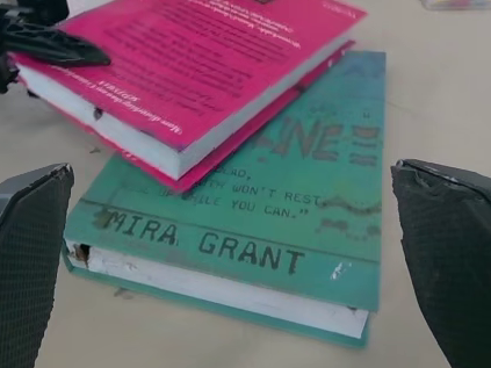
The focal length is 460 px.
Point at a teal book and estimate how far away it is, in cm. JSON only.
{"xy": [272, 243], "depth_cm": 22.9}
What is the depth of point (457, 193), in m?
0.08
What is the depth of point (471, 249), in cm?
7.2
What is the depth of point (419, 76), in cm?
38.6
